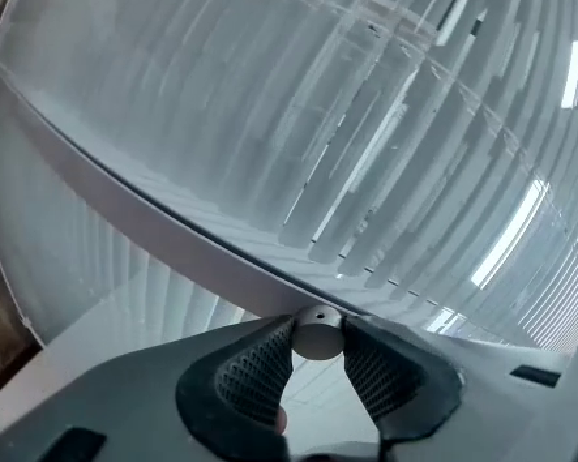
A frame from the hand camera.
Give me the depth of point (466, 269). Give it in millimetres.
Around 111 mm.

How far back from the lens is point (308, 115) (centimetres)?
I'd estimate 9.9 cm.

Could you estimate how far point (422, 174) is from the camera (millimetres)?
I'd say 99 mm.

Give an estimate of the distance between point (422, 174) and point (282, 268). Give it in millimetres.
Approximately 101 mm.

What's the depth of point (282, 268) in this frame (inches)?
Roughly 4.5 in from the viewpoint.

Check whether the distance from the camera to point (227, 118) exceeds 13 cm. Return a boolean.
false

